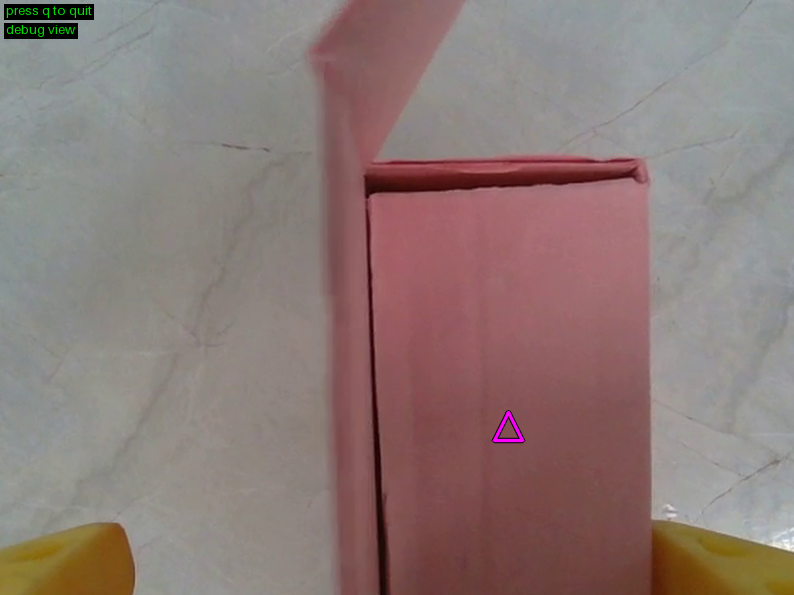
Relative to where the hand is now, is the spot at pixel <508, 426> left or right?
right
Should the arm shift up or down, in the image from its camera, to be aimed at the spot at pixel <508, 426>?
up
